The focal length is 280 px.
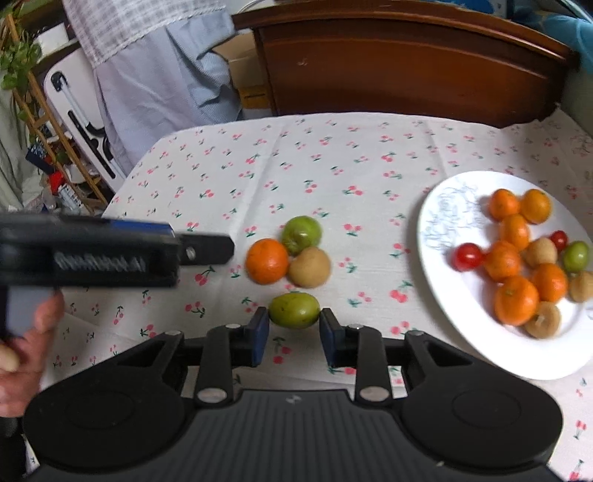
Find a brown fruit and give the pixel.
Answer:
(310, 267)

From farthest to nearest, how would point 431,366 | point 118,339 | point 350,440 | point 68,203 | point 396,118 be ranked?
point 68,203, point 396,118, point 118,339, point 431,366, point 350,440

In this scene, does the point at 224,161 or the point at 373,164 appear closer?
the point at 373,164

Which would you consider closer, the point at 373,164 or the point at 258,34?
the point at 373,164

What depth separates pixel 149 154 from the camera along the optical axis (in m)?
0.374

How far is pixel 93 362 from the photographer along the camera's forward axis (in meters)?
0.183

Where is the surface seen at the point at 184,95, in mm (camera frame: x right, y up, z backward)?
(-237, 335, -502)

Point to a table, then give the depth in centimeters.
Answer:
[334, 156], 28.6 centimeters

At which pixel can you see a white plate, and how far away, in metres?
(456, 208), 0.209 metres

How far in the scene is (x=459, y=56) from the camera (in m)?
0.241

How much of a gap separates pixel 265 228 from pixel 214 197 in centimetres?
8.0

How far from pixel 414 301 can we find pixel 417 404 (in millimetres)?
140

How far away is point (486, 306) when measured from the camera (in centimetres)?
15.7

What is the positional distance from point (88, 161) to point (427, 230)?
0.910 m

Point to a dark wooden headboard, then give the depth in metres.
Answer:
(408, 63), 0.283 metres

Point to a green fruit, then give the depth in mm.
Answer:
(295,310), 141 mm

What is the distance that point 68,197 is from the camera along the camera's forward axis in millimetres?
916

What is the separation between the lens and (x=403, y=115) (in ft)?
1.042

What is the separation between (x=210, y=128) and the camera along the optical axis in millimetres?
375

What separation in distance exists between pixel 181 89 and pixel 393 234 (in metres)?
0.540

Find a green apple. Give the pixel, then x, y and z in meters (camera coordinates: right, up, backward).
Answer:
(301, 234), at (0.006, 0.010, -0.200)

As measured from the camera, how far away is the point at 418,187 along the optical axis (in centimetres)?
24.3

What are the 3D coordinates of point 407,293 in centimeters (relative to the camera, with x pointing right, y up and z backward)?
(8.2, -3.2, -18.3)
